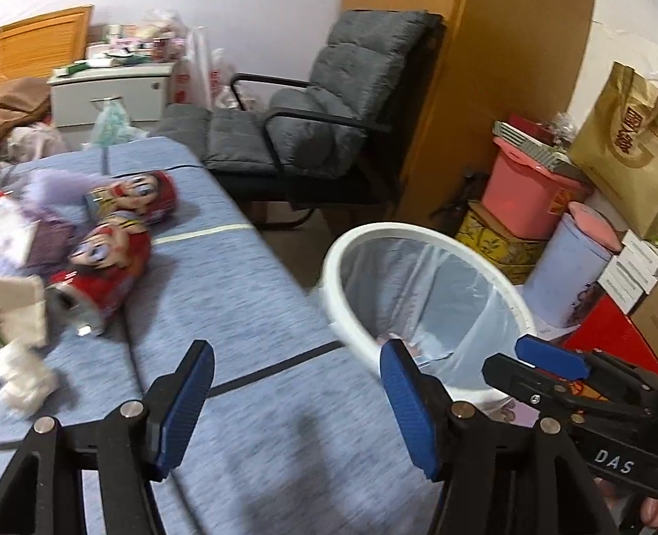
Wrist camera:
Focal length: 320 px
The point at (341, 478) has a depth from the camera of 15.4 centimeters.
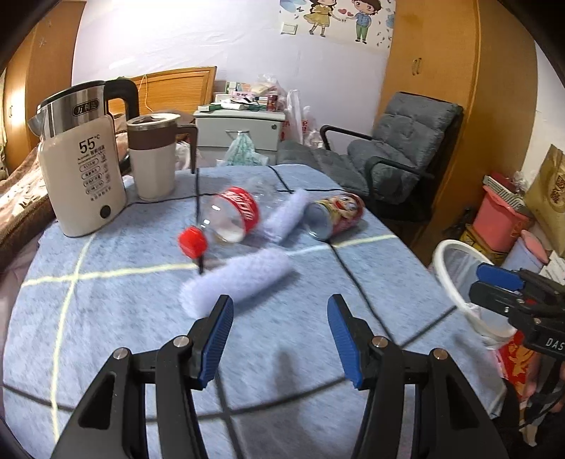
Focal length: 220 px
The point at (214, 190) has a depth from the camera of 35.3 centimeters.
